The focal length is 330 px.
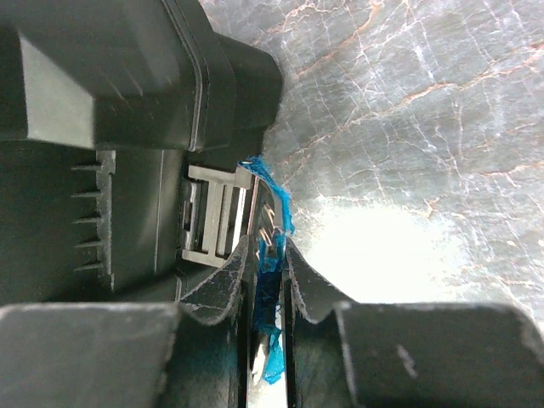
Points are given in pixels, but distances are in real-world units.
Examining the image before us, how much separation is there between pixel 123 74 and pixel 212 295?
0.287ft

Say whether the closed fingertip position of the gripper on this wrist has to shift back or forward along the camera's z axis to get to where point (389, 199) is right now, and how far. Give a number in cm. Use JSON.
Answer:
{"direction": "forward", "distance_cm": 6.7}

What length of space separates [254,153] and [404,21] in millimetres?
128

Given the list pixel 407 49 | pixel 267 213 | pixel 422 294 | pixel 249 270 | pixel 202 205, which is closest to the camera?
pixel 249 270

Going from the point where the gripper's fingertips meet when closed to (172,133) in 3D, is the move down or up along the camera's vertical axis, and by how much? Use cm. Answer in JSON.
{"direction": "up", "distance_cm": 4.8}

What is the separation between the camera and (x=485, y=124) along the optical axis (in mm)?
179

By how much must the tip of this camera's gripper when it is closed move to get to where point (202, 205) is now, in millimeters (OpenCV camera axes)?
(-33, -18, 22)

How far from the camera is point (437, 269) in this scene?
208mm

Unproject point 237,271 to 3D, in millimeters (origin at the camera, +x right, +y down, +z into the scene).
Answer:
(-10, 20, 103)

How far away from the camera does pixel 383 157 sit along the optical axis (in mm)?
213

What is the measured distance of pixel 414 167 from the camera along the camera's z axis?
0.669ft

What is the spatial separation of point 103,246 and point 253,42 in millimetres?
184

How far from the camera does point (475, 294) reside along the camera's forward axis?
7.80 inches

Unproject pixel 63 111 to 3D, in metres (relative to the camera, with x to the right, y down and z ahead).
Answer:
(-0.072, -0.032, 0.114)

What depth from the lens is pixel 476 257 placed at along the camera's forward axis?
0.637 ft

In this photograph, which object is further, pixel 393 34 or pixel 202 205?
pixel 393 34

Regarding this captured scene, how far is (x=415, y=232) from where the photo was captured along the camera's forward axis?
0.21m

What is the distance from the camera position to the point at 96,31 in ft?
0.38

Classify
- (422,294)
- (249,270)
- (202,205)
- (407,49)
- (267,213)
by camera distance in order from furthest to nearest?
(422,294), (407,49), (202,205), (267,213), (249,270)

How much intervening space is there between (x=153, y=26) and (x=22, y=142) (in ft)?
0.21

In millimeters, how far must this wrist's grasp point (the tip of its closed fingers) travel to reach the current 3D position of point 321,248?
113

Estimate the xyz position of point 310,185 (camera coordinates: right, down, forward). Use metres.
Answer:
(0.030, -0.014, 0.248)

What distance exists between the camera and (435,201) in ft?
0.66

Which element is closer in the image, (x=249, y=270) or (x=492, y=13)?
(x=249, y=270)

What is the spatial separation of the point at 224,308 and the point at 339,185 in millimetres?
173

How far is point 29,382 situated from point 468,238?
0.21 metres

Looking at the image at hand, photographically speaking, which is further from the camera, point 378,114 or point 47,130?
point 378,114
